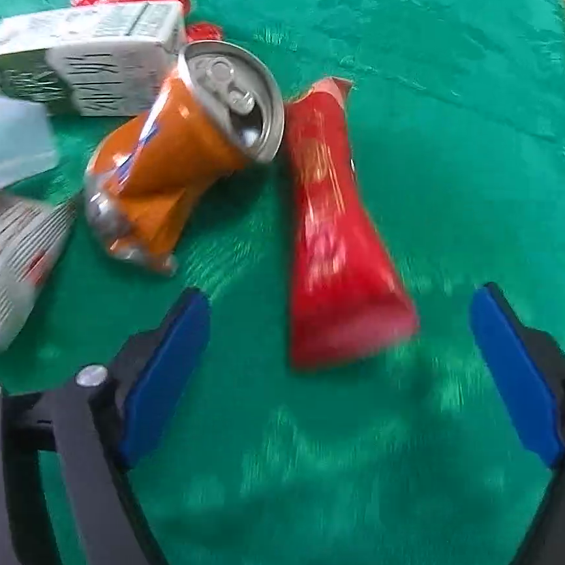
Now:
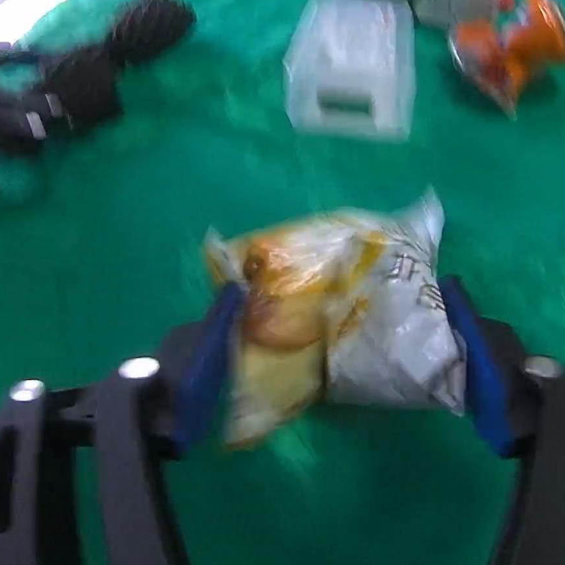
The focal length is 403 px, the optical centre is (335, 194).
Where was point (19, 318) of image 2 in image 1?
out of view
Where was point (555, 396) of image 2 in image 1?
on the gripper
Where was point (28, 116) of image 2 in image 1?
out of view
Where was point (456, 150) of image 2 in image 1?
[98, 351]
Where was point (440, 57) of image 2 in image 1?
hidden
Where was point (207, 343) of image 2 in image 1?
on the gripper
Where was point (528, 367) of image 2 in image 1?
on the gripper
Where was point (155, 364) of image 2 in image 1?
on the gripper
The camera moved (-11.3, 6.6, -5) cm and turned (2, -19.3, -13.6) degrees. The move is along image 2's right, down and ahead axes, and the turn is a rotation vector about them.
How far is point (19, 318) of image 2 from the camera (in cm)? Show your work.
In image 1: out of view, so can't triangulate
Depth ~ 13.6 cm
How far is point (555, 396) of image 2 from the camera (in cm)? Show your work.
In image 1: it moves with the camera, so can't triangulate
Depth ~ 6.3 cm
